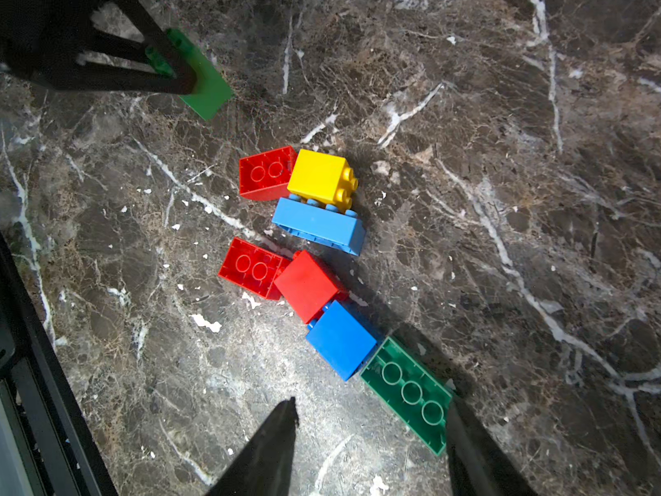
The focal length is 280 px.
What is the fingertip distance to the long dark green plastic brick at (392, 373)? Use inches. roughly 3.7 inches
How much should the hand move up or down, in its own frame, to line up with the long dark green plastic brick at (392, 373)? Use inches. 2.3 inches down
